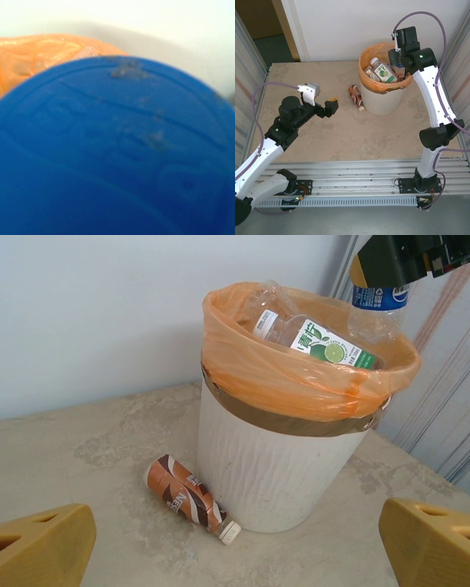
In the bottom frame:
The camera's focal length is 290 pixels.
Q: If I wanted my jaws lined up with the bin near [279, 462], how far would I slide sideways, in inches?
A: right by 2.1 inches
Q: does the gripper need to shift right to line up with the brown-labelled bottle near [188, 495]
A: no
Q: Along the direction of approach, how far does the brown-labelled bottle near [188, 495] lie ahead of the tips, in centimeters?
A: about 24.6 centimeters
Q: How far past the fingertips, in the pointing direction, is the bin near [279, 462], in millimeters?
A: about 206 millimeters
